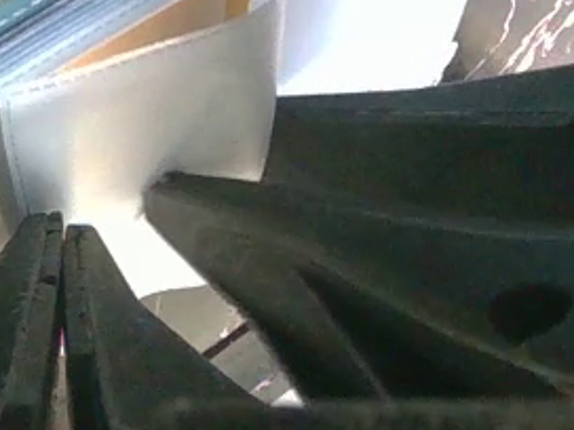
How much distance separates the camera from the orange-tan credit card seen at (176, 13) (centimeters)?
13.4
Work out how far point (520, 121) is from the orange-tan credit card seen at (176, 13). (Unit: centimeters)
5.0
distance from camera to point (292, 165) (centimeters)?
16.8
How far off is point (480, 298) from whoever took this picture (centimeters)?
11.4
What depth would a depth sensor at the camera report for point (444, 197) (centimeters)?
14.5
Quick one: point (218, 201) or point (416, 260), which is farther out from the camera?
point (218, 201)
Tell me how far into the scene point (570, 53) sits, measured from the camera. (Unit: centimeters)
37.1
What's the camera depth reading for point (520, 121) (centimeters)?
13.4
